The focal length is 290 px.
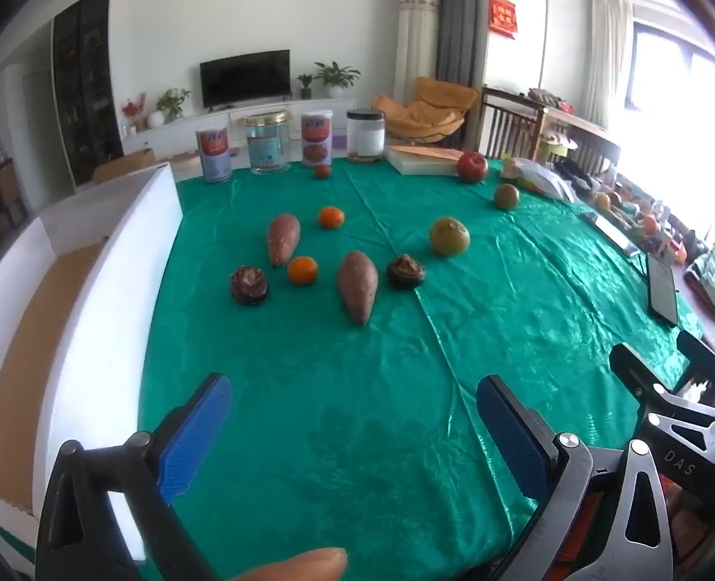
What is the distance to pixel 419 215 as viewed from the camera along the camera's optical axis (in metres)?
0.434

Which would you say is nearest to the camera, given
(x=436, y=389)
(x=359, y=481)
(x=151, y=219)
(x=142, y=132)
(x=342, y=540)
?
(x=342, y=540)

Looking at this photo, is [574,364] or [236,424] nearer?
[236,424]

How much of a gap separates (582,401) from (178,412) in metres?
0.309

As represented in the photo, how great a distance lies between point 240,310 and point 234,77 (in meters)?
2.895

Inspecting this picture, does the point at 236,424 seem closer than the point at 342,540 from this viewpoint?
No

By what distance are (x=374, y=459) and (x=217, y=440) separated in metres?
0.116

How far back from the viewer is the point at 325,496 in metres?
0.160

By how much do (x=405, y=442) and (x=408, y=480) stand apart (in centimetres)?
2.9

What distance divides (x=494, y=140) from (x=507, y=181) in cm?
191.3

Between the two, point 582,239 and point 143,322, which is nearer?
point 143,322

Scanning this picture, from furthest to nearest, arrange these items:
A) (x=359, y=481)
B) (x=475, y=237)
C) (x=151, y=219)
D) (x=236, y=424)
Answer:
(x=475, y=237)
(x=151, y=219)
(x=236, y=424)
(x=359, y=481)

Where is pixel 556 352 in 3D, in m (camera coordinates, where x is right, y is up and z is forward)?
(0.206, -0.063, 0.250)

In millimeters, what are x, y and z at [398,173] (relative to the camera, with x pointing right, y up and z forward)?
(85, 241, 571)

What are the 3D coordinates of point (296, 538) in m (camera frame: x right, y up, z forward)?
(-0.038, -0.159, 0.136)

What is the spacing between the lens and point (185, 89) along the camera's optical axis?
6.511 feet

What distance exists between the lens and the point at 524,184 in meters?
0.568

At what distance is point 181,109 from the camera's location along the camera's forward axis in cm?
208.3

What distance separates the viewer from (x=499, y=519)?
141 millimetres

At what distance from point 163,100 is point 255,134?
105.12 inches

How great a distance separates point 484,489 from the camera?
0.161 m

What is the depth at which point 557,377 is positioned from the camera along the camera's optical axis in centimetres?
22.8

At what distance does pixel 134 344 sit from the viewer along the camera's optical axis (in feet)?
0.684
